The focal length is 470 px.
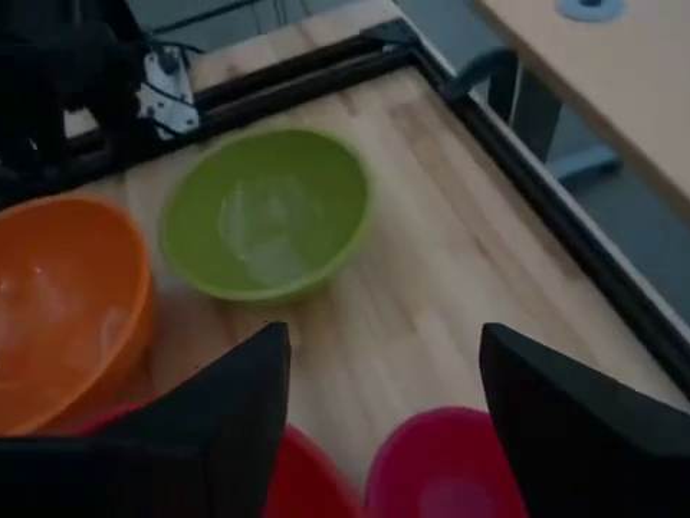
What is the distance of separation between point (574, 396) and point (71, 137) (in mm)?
694

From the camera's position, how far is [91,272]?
0.445 metres

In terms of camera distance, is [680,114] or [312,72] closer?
[680,114]

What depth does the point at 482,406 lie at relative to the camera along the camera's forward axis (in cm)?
37.0

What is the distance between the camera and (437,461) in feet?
1.100

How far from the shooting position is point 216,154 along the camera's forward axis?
462mm

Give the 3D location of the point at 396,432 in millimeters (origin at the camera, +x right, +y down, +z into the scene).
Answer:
(35, 118, 317)

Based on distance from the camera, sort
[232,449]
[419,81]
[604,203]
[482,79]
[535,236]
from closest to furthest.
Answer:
1. [232,449]
2. [535,236]
3. [482,79]
4. [419,81]
5. [604,203]

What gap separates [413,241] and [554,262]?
0.430 ft

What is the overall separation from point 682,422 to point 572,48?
588mm

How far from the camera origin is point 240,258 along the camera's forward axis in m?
0.462

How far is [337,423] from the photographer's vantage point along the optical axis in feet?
1.234

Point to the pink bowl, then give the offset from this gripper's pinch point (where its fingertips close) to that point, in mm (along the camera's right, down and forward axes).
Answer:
(443,464), offset (62, 129, 227)

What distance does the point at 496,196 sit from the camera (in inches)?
18.98

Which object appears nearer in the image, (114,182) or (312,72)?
(114,182)

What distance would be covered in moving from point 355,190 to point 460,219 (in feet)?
0.382

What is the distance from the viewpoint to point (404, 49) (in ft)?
2.046

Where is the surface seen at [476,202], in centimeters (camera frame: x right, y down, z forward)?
(13.5, -5.8, 48.3)
